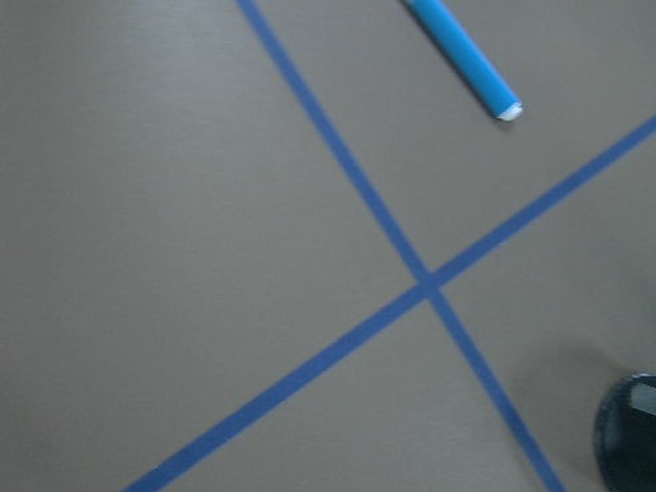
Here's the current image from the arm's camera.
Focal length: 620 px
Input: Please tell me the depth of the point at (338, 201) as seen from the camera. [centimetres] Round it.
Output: About 36 cm.
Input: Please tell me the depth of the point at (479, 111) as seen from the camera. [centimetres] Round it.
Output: About 41 cm.
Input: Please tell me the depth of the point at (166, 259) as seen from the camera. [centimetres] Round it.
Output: About 32 cm.
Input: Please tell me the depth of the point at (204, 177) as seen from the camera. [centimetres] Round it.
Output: About 34 cm.
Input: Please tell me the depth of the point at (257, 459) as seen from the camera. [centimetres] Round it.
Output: About 31 cm.
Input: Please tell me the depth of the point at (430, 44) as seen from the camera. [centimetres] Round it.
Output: About 41 cm.
